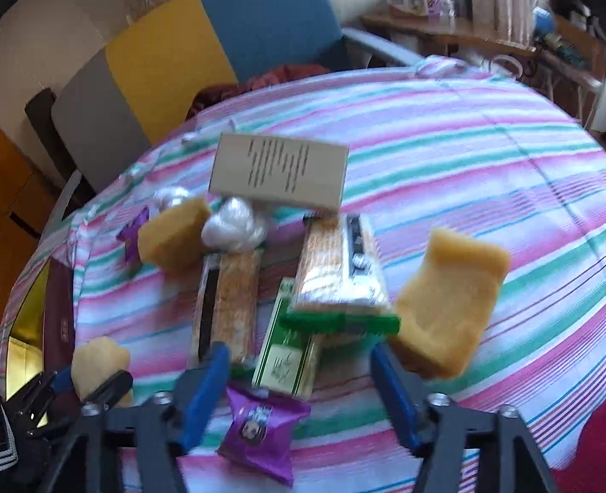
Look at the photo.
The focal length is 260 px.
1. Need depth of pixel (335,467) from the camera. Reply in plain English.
11.7 cm or so.
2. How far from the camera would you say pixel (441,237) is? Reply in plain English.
13.5 cm.
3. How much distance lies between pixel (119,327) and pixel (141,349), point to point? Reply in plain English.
That's roughly 4.9 cm.
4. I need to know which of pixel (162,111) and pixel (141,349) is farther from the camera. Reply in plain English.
Pixel (162,111) lies farther out.
